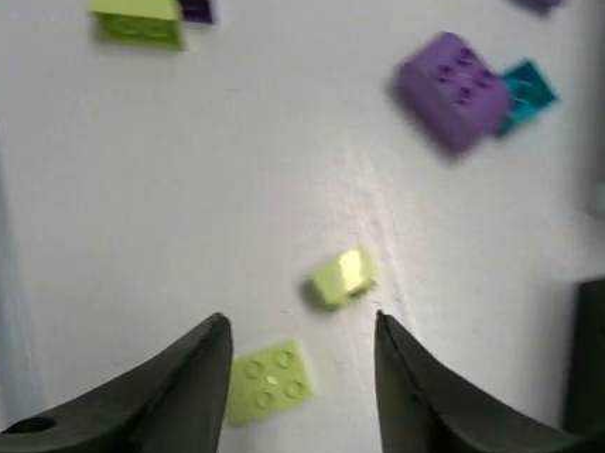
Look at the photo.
will need to grip the purple lego at (445, 82), how wide is it 5.9 centimeters, roughly.
Guess how far the purple lego at (445, 82) is from the lens. It's about 29.6 centimeters away.
